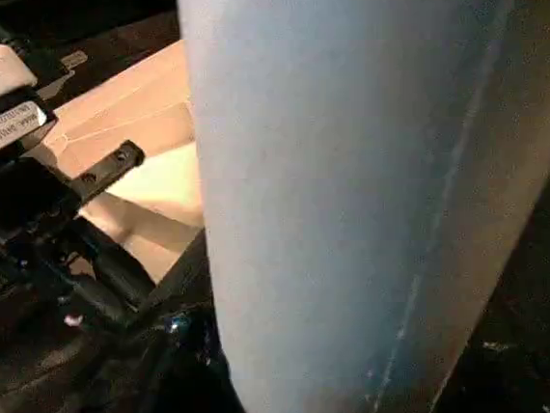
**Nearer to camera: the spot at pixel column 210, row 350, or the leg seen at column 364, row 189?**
leg seen at column 364, row 189

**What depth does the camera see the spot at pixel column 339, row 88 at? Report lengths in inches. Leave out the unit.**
1.6

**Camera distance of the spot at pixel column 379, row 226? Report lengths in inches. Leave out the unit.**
1.9

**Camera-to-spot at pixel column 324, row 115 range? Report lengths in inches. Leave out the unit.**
1.7

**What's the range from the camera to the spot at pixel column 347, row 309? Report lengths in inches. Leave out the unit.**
2.2

